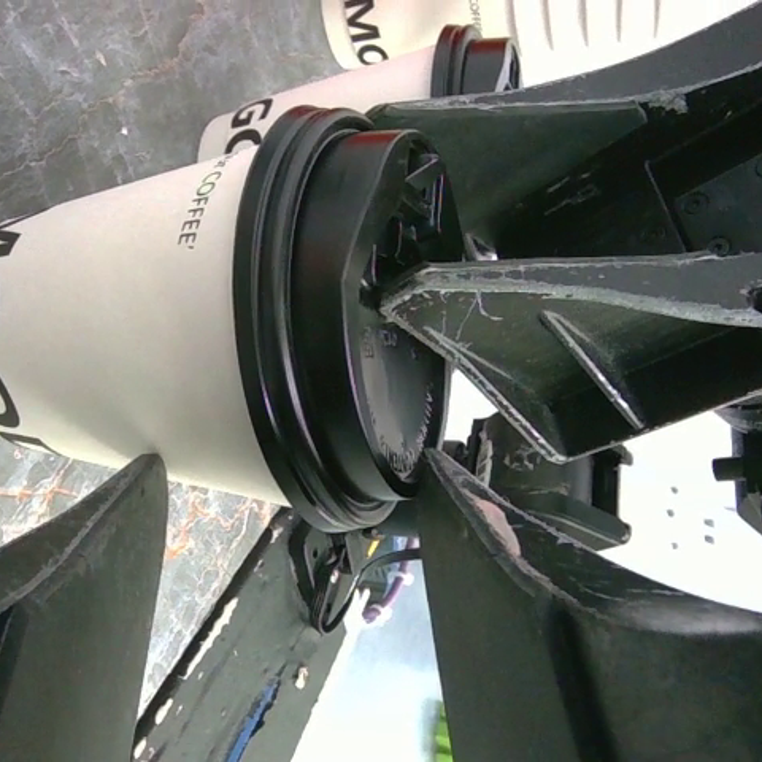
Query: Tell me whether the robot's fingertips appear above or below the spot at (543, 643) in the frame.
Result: Above.
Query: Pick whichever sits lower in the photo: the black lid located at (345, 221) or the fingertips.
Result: The fingertips.
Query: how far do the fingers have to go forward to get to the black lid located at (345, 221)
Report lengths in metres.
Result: 0.014 m.
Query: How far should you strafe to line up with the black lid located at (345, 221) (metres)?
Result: Right by 0.010 m.
